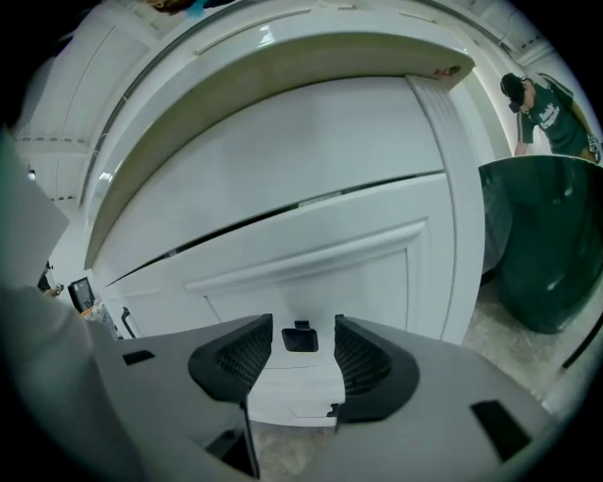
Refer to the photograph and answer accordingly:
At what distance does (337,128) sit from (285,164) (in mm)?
41

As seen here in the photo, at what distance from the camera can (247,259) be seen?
0.106m

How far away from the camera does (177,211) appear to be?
101mm

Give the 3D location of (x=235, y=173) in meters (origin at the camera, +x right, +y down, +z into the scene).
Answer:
(-0.046, -0.049, 0.086)

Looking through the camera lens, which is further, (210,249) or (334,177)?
(210,249)

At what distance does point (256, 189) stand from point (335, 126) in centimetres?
6.6

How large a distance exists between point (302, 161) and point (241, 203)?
50mm

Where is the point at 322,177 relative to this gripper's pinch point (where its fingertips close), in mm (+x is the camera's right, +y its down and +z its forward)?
(20, -95, -25)

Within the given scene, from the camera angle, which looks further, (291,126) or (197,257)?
(197,257)

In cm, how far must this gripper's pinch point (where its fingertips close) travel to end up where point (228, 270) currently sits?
6.3

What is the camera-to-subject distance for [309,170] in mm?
82

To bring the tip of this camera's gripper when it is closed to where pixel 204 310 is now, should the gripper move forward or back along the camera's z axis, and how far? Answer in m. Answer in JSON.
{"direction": "forward", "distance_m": 0.020}

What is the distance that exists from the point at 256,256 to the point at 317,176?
0.071 meters

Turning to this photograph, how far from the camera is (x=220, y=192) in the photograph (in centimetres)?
9.1

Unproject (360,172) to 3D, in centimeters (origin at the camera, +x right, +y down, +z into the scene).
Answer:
(3.7, -4.5, 8.0)

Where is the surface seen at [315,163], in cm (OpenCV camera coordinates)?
(0.8, -5.1, 8.0)

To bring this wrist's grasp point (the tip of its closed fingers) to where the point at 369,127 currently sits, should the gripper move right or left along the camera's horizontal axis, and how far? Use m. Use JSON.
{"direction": "right", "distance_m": 0.050}

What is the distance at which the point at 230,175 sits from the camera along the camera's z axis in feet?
0.285

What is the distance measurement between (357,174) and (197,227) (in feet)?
0.422

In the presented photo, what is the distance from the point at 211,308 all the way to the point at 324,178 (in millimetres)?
160

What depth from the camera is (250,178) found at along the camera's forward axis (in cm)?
8.6

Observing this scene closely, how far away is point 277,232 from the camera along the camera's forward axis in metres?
0.098

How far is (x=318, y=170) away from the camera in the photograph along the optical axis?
0.081 meters

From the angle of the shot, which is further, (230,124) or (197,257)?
(197,257)

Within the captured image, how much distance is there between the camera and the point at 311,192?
87 mm
